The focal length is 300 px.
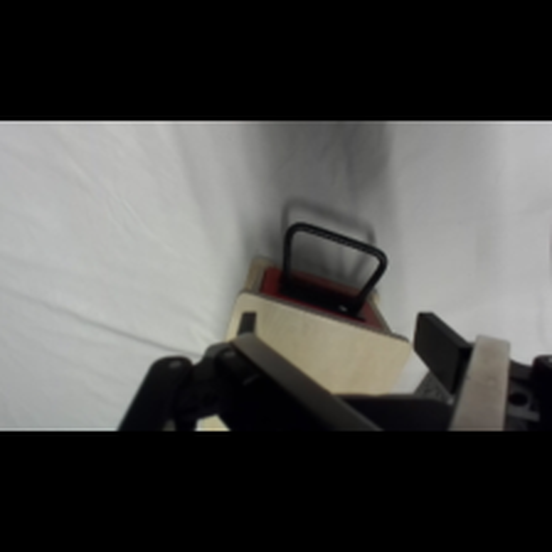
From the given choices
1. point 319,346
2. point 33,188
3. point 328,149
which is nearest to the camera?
point 319,346

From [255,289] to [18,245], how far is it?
0.300 m

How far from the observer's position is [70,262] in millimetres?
359

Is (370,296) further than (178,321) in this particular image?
No

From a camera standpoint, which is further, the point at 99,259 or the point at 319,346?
the point at 99,259

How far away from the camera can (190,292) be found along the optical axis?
0.362 m

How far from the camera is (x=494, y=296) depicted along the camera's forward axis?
342mm

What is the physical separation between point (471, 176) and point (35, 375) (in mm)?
597

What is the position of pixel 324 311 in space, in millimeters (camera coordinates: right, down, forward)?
(40, 27, 252)

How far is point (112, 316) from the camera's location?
1.245 feet

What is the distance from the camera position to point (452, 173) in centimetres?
30.3

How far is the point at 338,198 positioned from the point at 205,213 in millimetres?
146

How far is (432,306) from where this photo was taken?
0.350m

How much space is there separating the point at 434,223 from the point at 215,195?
0.781 feet

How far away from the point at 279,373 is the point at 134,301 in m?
0.334

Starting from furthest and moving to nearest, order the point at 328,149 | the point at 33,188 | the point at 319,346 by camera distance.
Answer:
the point at 33,188
the point at 328,149
the point at 319,346

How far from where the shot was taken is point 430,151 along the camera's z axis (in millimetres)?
298

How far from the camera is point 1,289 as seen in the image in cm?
37.5

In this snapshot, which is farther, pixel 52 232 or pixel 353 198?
pixel 52 232

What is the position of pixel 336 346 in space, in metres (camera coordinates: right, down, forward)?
(0.051, 0.057, 0.256)

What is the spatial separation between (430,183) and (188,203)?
0.257 m

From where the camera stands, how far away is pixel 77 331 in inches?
15.32

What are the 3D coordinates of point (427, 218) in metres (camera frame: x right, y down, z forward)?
(0.161, -0.066, 0.318)
